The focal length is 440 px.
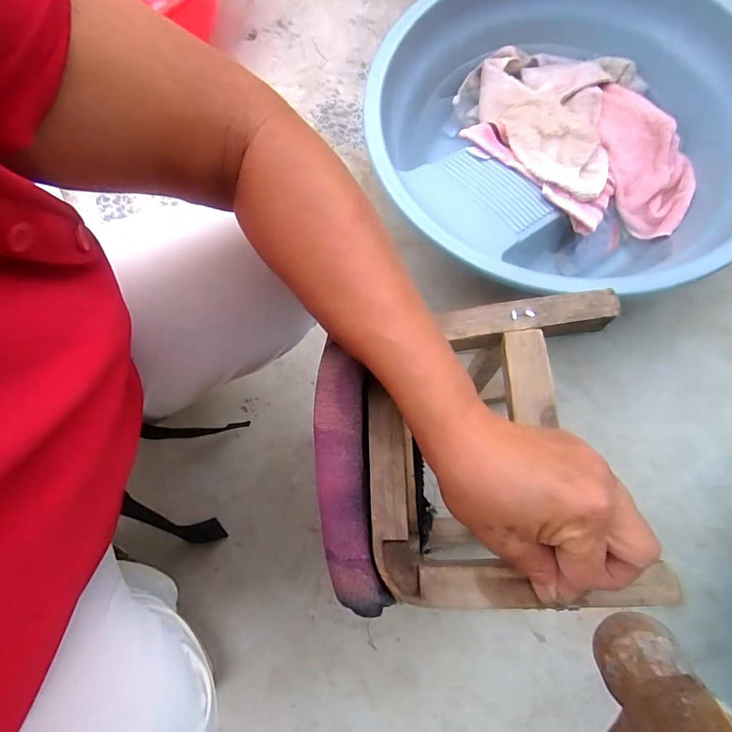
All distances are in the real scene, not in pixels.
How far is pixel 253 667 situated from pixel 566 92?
2.787ft

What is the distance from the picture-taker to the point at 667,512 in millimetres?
538

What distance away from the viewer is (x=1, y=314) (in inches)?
7.26

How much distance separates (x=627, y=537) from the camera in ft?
0.700

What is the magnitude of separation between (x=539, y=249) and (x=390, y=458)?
0.471m

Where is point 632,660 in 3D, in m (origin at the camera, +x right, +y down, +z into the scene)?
(0.096, 0.107, 0.160)

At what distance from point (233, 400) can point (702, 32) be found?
81.7 cm

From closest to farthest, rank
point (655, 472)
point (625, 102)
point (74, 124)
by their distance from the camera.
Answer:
1. point (74, 124)
2. point (655, 472)
3. point (625, 102)

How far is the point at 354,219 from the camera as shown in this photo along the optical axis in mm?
229

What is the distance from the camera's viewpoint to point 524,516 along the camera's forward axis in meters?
0.204

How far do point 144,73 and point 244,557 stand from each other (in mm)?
531

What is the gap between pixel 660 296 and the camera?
2.017 feet

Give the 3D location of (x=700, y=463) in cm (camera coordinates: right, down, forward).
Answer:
(42.3, 12.4, 55.9)

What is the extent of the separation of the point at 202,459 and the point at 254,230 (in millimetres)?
441

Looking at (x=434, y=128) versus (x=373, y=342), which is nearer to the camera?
(x=373, y=342)

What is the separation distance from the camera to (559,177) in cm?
56.1

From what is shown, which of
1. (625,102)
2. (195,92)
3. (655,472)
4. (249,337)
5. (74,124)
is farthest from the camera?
(625,102)

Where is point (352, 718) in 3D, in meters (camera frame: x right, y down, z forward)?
(-0.015, 0.398, 0.498)

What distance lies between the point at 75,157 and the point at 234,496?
0.476 metres

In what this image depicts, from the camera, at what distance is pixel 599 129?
60.2 cm

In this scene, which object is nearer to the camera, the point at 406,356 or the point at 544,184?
the point at 406,356

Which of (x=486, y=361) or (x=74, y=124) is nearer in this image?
(x=74, y=124)

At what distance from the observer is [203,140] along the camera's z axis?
0.215 meters
